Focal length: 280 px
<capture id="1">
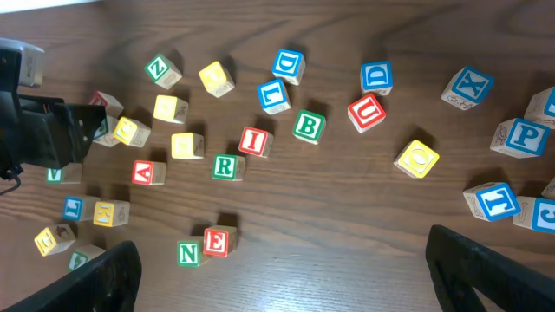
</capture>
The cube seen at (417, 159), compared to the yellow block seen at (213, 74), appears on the right side in the image.
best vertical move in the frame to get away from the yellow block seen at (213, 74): down
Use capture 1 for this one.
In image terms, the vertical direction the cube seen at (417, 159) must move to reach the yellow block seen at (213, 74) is up.
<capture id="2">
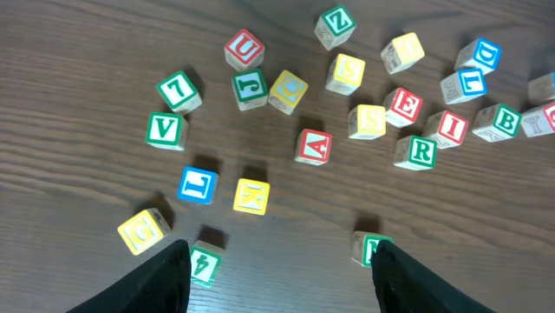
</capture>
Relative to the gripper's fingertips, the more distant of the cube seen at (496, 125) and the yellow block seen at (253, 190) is the cube.
